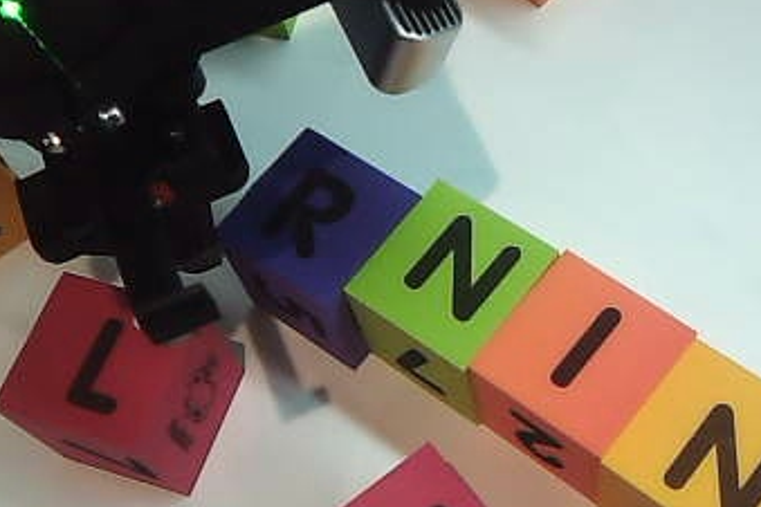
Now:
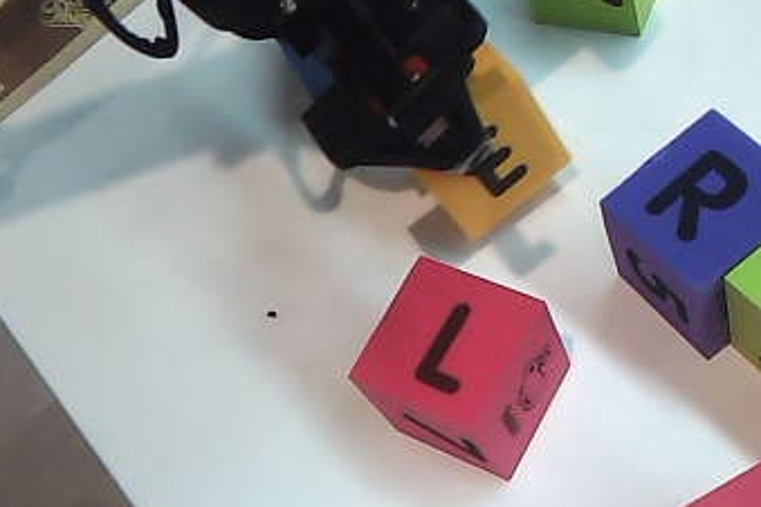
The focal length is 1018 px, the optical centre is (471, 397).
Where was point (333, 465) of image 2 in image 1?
out of view
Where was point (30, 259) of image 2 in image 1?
out of view
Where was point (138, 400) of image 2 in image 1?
out of view
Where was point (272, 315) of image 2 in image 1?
out of view
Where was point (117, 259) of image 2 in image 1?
out of view
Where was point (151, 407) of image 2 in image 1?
out of view
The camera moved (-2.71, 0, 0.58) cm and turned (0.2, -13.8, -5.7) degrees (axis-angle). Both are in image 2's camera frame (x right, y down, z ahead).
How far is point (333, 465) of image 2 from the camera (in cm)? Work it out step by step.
Match in image 1: out of view, so can't triangulate
Estimated depth ≈ 38.7 cm
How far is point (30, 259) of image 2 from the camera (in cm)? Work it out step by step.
Match in image 1: out of view, so can't triangulate
Estimated depth ≈ 47.2 cm
